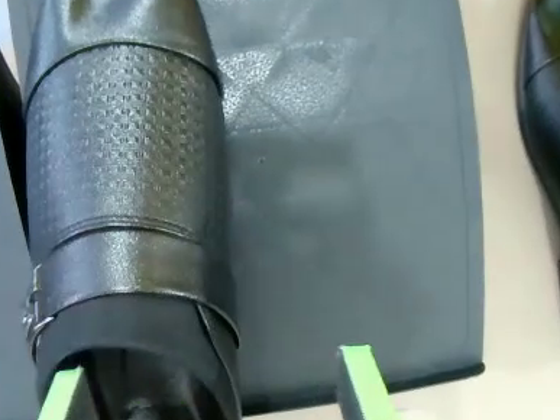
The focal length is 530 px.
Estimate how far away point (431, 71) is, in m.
0.22
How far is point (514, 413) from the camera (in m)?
0.31
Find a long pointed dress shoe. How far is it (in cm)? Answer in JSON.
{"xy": [128, 213], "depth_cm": 16.7}
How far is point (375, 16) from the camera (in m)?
0.22
